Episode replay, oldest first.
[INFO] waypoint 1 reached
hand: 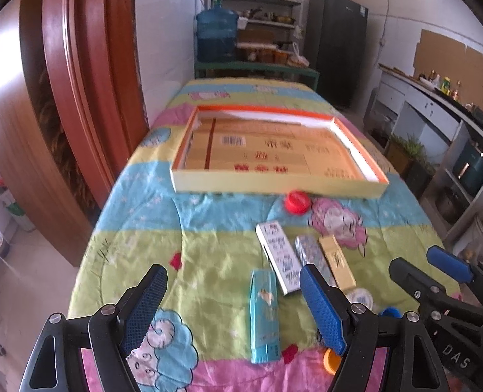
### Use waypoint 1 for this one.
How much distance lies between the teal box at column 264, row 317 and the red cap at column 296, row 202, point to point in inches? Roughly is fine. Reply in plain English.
Taking depth into account, the teal box at column 264, row 317 and the red cap at column 296, row 202 are 5 in apart.

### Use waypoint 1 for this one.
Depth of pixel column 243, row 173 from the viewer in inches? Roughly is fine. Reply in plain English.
In camera coordinates, pixel column 243, row 173 has a depth of 9 in.

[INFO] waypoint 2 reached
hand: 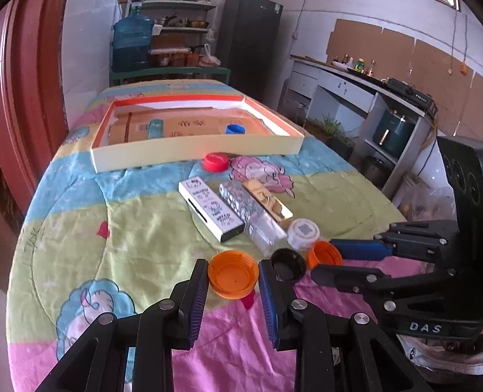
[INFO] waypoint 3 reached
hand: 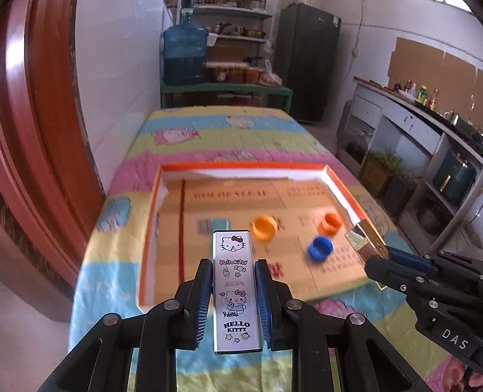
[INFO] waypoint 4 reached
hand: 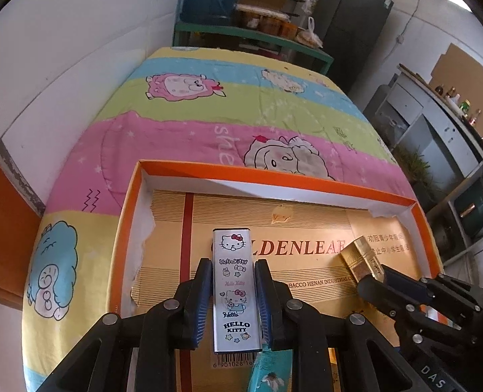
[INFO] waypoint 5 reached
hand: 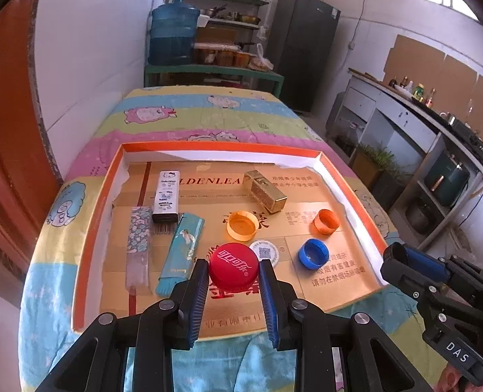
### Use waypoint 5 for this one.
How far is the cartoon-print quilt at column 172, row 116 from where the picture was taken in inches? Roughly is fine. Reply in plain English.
The camera's distance to the cartoon-print quilt at column 172, row 116 comes out to 15 in.

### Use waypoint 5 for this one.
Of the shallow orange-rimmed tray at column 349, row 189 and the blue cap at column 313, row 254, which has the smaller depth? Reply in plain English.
Comparing the shallow orange-rimmed tray at column 349, row 189 and the blue cap at column 313, row 254, the smaller distance from the camera belongs to the blue cap.

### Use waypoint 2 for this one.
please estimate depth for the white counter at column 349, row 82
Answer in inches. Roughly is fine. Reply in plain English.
The white counter at column 349, row 82 lies at roughly 43 in from the camera.

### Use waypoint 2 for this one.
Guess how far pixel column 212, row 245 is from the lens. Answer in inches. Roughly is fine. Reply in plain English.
The estimated depth of pixel column 212, row 245 from the camera is 6 in.

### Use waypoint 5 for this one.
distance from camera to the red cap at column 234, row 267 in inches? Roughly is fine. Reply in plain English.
Relative to the camera, the red cap at column 234, row 267 sits at a depth of 4 in.

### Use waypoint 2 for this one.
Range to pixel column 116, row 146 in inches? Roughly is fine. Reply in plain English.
From where the picture was taken, pixel column 116, row 146 is about 8 in away.

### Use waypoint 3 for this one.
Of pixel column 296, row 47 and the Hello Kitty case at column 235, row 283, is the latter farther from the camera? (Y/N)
N

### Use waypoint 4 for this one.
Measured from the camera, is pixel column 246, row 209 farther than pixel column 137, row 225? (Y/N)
Y

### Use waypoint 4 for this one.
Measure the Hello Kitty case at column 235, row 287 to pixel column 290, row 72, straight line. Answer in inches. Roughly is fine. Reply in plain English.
Between the Hello Kitty case at column 235, row 287 and pixel column 290, row 72, the distance is 19 in.

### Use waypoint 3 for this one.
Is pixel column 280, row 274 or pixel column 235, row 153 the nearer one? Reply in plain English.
Pixel column 280, row 274 and pixel column 235, row 153 differ in depth, and the closer of them is pixel column 280, row 274.

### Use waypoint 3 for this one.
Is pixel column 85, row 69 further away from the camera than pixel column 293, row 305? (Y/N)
Y

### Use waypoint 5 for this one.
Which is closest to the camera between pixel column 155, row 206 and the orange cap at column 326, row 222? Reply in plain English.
Looking at pixel column 155, row 206 and the orange cap at column 326, row 222, the camera sits closer to pixel column 155, row 206.

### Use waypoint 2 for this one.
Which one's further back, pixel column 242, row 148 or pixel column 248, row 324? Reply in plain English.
Looking at pixel column 242, row 148 and pixel column 248, row 324, the one further back is pixel column 242, row 148.

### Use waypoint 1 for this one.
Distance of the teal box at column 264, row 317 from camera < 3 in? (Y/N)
N

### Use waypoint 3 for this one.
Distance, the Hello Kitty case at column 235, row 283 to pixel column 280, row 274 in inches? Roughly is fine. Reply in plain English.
From the Hello Kitty case at column 235, row 283 to pixel column 280, row 274 it is 5 in.

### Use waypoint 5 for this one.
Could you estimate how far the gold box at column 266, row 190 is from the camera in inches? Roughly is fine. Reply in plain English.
The gold box at column 266, row 190 sits 9 in from the camera.

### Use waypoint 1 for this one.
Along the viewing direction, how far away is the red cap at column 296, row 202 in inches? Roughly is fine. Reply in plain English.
The camera sees the red cap at column 296, row 202 at a depth of 9 in.

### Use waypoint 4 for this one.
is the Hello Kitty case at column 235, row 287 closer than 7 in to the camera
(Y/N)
Y

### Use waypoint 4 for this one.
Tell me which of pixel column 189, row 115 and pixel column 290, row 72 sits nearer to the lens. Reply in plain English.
When pixel column 189, row 115 and pixel column 290, row 72 are compared by distance to the camera, the closer is pixel column 189, row 115.

